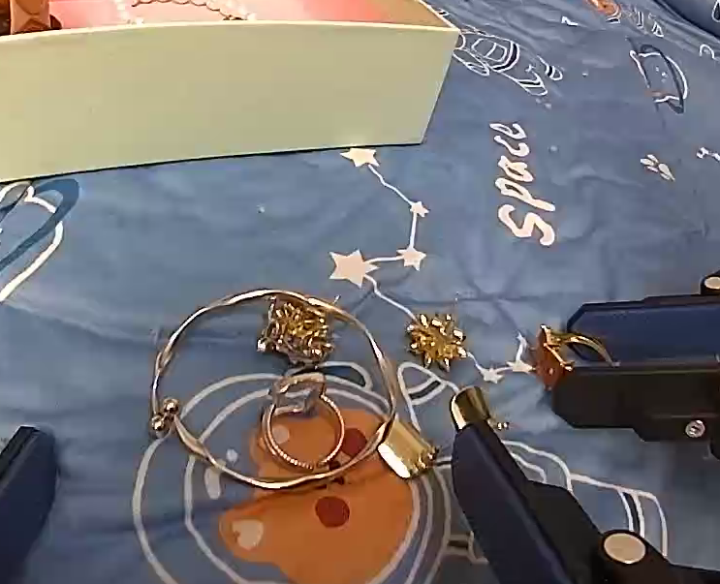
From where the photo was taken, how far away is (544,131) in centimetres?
25.9

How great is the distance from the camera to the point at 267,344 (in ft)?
0.463

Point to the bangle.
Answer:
(271,386)

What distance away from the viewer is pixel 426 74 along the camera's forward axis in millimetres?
198

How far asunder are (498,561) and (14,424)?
0.101 meters

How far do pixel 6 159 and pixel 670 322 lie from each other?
202 mm

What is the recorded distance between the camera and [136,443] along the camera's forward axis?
116 millimetres

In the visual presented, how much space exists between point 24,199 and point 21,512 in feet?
0.340

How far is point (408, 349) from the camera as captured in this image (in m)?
0.156

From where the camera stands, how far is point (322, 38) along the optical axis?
16.9cm

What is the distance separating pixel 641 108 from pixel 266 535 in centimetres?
32.3

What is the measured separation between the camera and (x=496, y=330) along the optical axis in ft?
0.559

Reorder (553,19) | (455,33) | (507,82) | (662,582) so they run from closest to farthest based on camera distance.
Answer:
(662,582), (455,33), (507,82), (553,19)

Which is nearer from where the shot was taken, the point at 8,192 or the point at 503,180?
the point at 8,192

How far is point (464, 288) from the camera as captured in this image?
178 millimetres

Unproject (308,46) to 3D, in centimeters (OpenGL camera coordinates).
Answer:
(-1.4, 7.4, -16.9)

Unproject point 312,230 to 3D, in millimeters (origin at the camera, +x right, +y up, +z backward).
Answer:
(-14, 18, -175)

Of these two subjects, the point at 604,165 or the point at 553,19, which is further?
the point at 553,19
